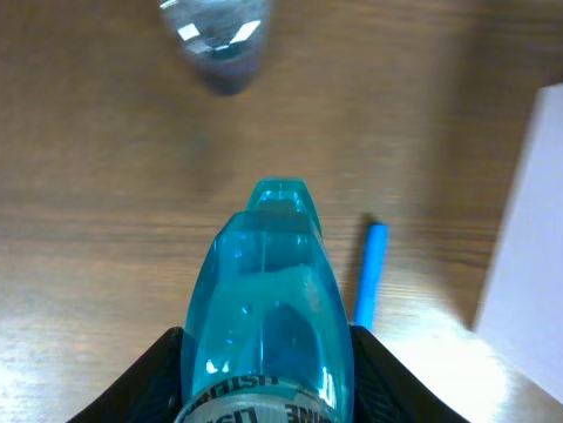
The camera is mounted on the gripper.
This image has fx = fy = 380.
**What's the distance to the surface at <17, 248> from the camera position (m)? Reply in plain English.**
The surface at <17, 248> sits about 0.256 m away.

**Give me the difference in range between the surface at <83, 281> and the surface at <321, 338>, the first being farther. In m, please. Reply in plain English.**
0.187 m.

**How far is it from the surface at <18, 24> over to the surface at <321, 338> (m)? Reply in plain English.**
I'd say 0.282 m.

